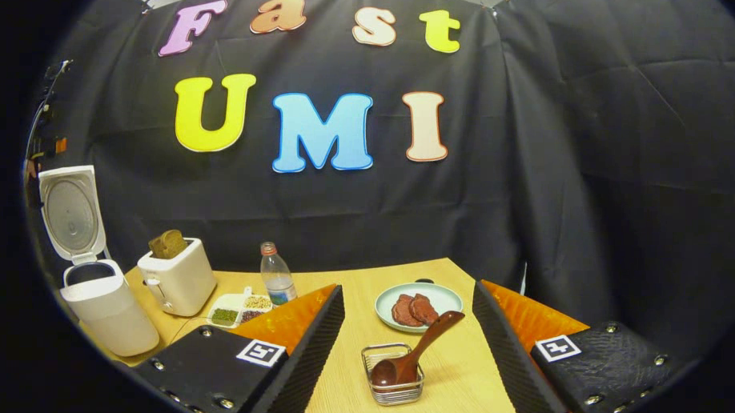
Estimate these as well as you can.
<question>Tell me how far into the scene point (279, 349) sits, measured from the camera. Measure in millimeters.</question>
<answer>78 millimeters.</answer>
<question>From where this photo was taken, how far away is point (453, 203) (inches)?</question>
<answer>39.6 inches.</answer>
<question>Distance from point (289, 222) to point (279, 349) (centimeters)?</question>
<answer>88.5 centimeters.</answer>
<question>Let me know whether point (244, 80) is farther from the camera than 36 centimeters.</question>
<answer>Yes.</answer>
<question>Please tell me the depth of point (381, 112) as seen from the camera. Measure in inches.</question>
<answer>36.1 inches.</answer>
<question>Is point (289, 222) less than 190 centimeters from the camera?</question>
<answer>Yes.</answer>
